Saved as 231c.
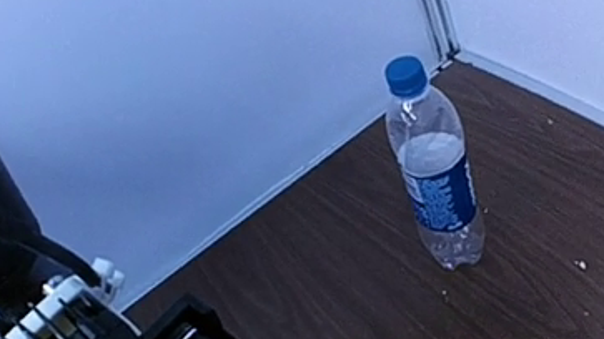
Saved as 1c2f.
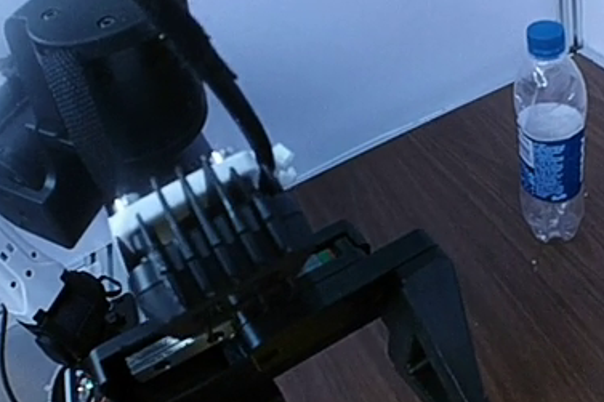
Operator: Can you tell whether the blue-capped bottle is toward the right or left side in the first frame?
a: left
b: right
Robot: b
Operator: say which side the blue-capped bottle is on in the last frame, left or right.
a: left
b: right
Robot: b
